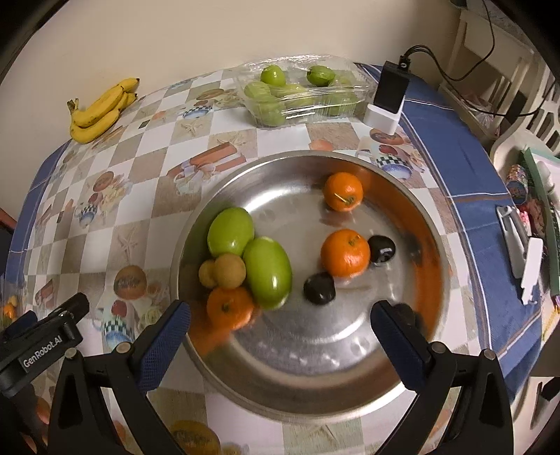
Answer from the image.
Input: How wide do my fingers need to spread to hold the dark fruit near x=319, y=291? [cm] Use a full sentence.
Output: For the dark fruit near x=319, y=291, the width is 2.5 centimeters.
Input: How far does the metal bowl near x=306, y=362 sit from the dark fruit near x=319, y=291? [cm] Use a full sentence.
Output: The metal bowl near x=306, y=362 lies at a distance from the dark fruit near x=319, y=291 of about 6.2 centimeters.
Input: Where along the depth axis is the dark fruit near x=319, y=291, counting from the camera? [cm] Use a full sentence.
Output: In camera coordinates, the dark fruit near x=319, y=291 has a depth of 16.0 centimeters.
